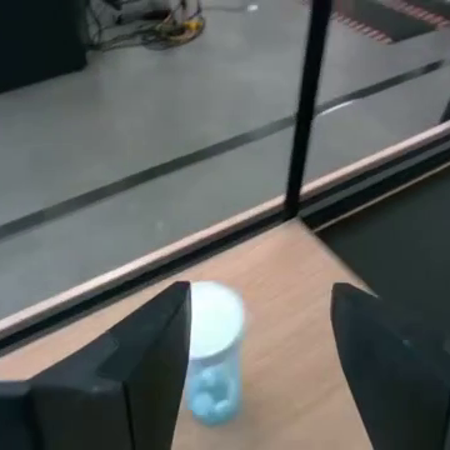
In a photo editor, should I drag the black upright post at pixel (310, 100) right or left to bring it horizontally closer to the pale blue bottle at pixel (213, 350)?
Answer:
left
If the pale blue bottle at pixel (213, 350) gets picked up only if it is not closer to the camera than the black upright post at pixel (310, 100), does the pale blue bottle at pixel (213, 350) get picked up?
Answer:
no
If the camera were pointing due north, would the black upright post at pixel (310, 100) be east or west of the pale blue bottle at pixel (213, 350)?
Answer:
east
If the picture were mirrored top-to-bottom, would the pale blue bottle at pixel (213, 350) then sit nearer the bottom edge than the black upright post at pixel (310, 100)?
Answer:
no
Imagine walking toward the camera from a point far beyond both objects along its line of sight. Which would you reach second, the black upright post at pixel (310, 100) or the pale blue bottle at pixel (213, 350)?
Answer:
the pale blue bottle
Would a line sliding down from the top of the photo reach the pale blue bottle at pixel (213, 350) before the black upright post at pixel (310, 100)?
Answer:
no
